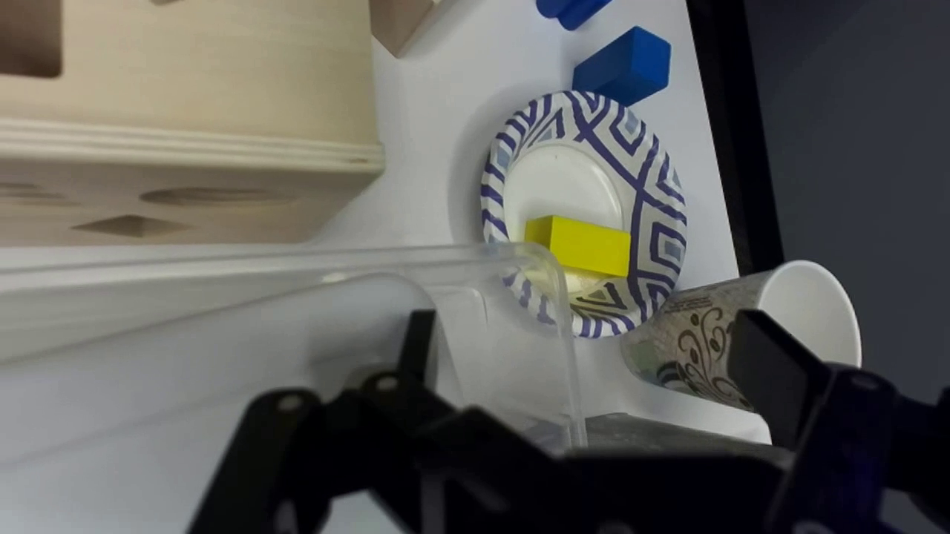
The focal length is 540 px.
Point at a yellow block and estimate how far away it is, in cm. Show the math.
Position in the image: (588, 247)
Endpoints: (524, 233), (630, 256)
Size in pixels = sqrt((630 - 524)^2 + (256 - 233)^2) = 108 px
Actual size: about 6.7 cm
Distance = focal length * actual size / size in pixels = 540 * 6.7 / 108 = 33.5 cm
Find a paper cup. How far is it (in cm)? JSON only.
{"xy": [677, 345], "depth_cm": 31.8}
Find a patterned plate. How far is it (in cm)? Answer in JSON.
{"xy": [575, 121], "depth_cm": 34.2}
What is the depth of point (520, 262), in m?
0.212
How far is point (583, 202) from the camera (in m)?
0.365
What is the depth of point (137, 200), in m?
0.170
